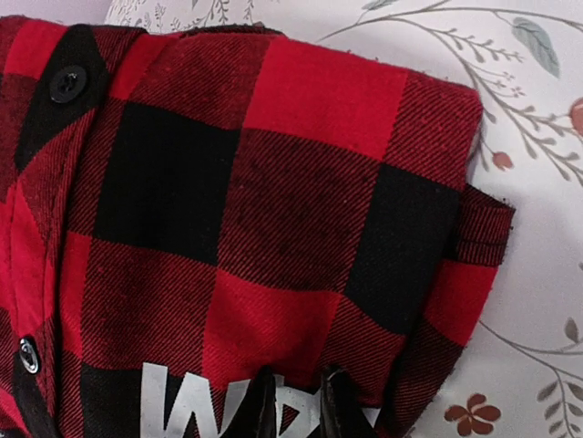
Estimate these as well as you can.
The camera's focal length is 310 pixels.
does the camera sit more than 45 mm from the red-and-black flannel seen at (228,209)
Reply YES or NO. YES
what depth is point (107,167) at
In mm, please. A rough figure will do. Reply in plain English. The camera's distance to point (107,167) comes out to 74 mm.
Who's farther from the camera here, point (359,423) or point (393,15)? Reply in plain English. In this photo, of point (359,423) and point (393,15), the more distant one is point (393,15).
Tell me the distance between the camera and point (376,363). In mm, please. A rough figure will do. Reply in plain English. By my estimate, point (376,363) is 80 mm from the camera.
